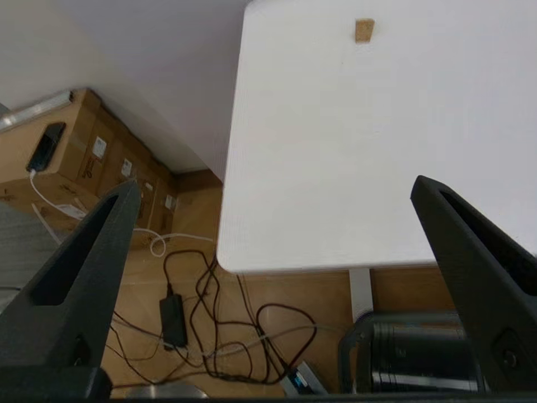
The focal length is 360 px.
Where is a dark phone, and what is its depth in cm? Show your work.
Position in the image: (45, 146)
Opposite edges: (34, 171), (58, 123)
Apparent size = sqrt((58 - 34)^2 + (171 - 123)^2) = 54 px
Actual size: about 16.4 cm
Depth = focal length * actual size / apparent size = 360 * 16.4 / 54 = 109.3 cm
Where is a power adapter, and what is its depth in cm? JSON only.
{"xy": [173, 322], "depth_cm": 134.6}
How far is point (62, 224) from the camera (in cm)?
134.0
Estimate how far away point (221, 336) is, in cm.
126.7
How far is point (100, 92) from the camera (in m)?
1.151
